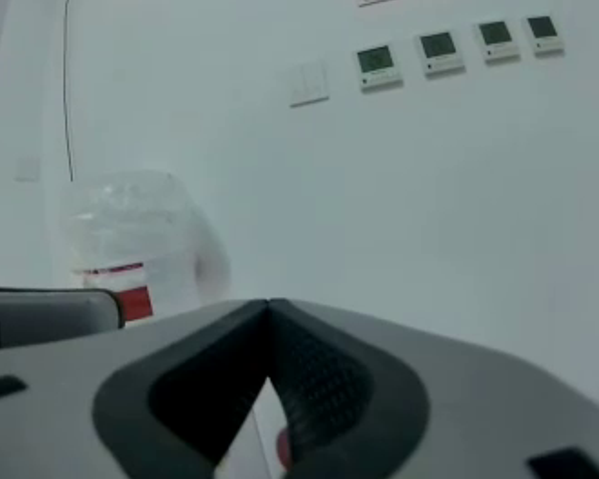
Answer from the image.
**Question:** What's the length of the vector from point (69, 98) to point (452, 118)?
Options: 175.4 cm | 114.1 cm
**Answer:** 114.1 cm

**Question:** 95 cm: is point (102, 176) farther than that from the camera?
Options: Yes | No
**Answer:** No

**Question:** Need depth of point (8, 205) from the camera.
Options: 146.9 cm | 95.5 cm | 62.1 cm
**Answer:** 62.1 cm

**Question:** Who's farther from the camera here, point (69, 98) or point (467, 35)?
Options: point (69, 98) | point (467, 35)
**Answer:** point (69, 98)

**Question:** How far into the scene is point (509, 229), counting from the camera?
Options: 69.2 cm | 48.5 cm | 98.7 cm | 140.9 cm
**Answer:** 48.5 cm

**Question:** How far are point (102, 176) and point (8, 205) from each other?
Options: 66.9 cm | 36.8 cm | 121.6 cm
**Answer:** 66.9 cm

